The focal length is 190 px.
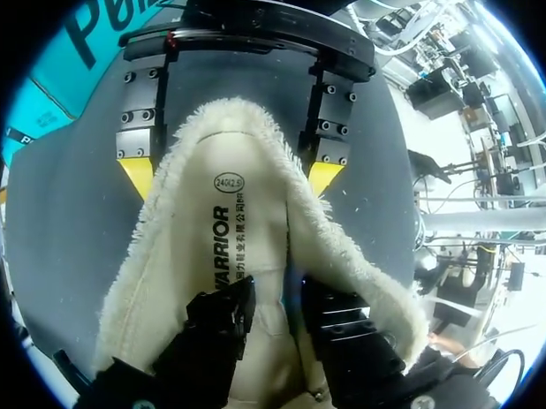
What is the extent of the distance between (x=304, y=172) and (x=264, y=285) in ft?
0.237

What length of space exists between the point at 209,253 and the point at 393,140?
0.213 metres

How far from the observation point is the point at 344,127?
8.8 cm

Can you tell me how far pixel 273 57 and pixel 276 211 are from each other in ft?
0.505

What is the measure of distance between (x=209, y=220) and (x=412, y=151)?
3.149ft

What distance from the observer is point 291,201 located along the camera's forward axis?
3.90 inches

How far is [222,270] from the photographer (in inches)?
4.15

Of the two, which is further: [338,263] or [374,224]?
[374,224]

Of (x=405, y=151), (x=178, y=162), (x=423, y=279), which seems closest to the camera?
(x=178, y=162)

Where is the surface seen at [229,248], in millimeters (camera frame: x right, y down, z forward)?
(-25, 25, 104)

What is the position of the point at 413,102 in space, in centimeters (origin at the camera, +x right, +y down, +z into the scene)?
(142.1, -108.1, 129.3)

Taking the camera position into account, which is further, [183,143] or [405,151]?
[405,151]

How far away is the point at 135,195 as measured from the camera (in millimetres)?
107

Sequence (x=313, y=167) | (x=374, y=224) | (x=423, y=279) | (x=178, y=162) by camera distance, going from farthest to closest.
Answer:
(x=423, y=279) → (x=374, y=224) → (x=313, y=167) → (x=178, y=162)

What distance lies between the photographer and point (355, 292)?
7.5 centimetres

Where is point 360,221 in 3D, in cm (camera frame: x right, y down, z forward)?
(7.6, 1.4, 14.8)

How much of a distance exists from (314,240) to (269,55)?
0.581 ft

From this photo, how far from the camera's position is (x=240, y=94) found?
0.431ft

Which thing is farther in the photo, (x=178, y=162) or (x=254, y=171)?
(x=254, y=171)

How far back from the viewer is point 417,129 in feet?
4.243

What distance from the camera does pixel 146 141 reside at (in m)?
0.066

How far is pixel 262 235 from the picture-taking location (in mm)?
107

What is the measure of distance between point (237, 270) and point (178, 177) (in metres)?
0.064
